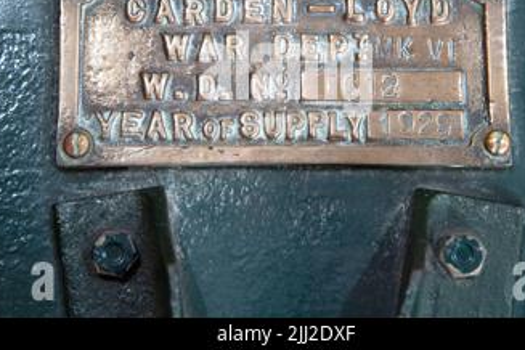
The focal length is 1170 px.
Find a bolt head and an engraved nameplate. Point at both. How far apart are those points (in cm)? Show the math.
Bolt head: pixel (114, 254), depth ~ 33.8 cm
Engraved nameplate: pixel (283, 65), depth ~ 34.7 cm
Offset in the image plane ~ 7.3 cm
Depth offset = 34.7 - 33.8 = 0.9 cm
Distance = sqrt(offset in the image plane**2 + depth offset**2) = sqrt(7.3**2 + 0.9**2) = 7.4 cm
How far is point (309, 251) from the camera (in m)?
0.345
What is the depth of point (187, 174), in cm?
34.7
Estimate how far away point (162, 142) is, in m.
0.345
